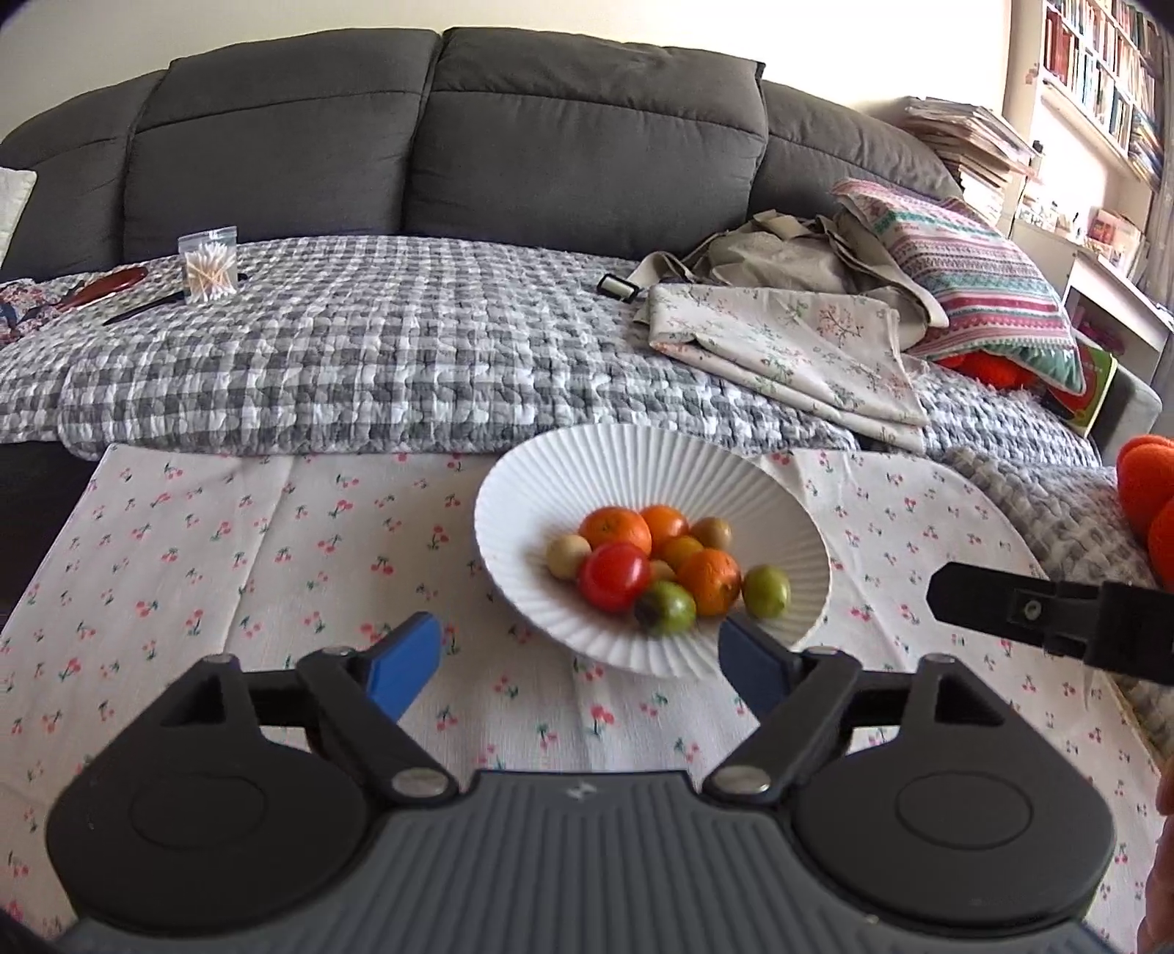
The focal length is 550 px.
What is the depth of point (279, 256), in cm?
63.6
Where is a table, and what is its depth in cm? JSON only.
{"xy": [219, 557], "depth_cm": 29.4}
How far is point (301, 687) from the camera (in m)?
0.08
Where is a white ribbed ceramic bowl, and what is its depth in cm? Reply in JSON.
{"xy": [543, 470], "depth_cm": 35.7}
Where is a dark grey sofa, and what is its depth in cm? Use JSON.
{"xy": [587, 139], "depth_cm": 74.0}
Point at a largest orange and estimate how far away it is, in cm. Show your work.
Pixel: (616, 529)
Edges: (580, 525), (651, 534)
Span in pixels = √((651 − 580)² + (534 − 525)²) = 72 px
Physical span ≈ 4.1 cm
Distance = focal length × physical span ÷ span in pixels = 550 × 4.1 ÷ 72 = 31.3 cm
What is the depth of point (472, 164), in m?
0.74
